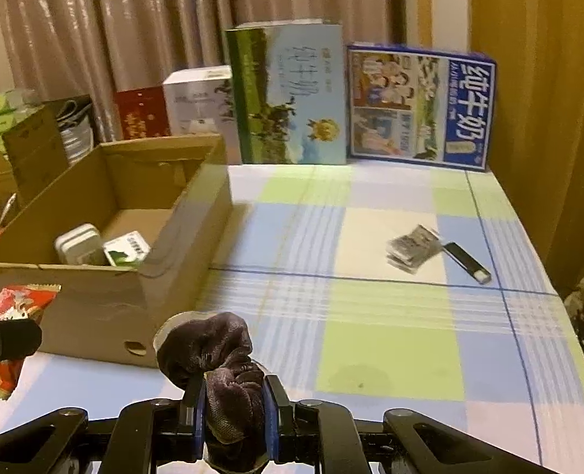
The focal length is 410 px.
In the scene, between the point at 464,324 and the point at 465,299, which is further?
the point at 465,299

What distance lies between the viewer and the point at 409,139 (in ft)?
2.550

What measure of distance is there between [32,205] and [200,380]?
0.458m

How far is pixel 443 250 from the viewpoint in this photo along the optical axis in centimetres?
55.8

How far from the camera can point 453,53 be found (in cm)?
66.7

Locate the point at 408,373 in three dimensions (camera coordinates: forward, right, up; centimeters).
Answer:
(38.7, 12.0, -13.3)

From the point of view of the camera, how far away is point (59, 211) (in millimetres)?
512

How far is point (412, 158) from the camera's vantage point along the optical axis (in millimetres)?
795

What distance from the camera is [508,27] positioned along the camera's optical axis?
27.35 inches

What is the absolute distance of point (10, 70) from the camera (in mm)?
1660

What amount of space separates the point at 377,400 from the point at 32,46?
2.182 metres

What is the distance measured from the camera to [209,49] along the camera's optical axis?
1.546 metres

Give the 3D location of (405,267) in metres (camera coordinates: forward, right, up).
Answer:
(0.527, 0.150, -0.037)

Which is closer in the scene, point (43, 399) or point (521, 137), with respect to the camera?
point (43, 399)

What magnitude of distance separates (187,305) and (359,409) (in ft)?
0.736

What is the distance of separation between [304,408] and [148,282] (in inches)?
11.00

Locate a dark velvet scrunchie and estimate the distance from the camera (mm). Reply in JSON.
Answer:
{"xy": [218, 362], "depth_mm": 140}

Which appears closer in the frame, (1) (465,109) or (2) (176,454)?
(2) (176,454)
